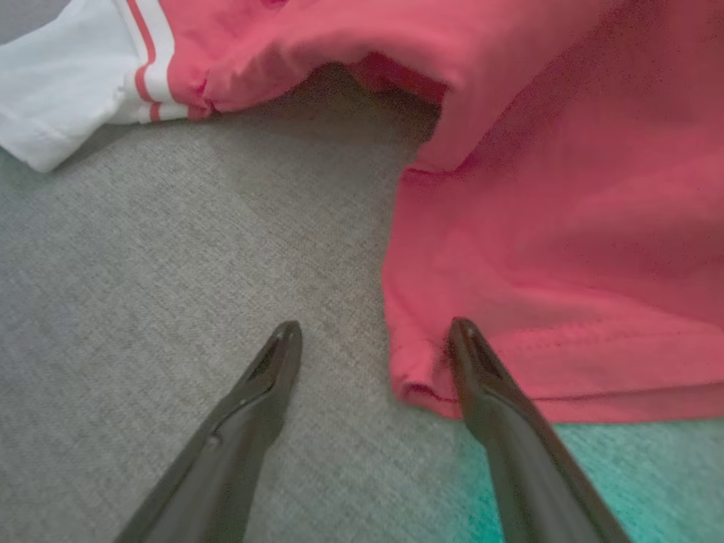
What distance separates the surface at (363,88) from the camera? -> Roughly 15.6 centimetres.
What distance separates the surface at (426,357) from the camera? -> Roughly 9.5 centimetres.
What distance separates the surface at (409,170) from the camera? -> Roughly 12.6 centimetres.
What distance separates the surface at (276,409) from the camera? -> Roughly 8.3 centimetres.
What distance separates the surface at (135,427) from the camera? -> Roughly 9.5 centimetres.
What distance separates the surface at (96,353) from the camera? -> Roughly 10.6 centimetres.
